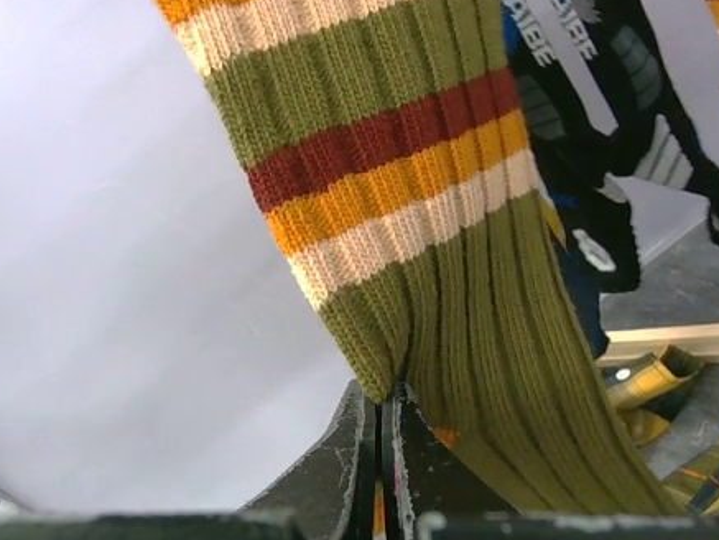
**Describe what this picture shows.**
A gripper holds a ribbed, striped knit item above a pale surface, with dark patterned fabric items and some yellow plaid fabric off to the right.

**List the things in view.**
Striped ribbed knit, gripper jaws, dark patterned fabric items, yellow plaid fabric, pale surface

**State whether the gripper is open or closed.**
The gripper is closed, pinching some fabric.

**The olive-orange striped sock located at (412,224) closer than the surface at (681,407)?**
yes

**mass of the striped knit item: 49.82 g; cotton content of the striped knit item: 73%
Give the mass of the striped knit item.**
49.82 g

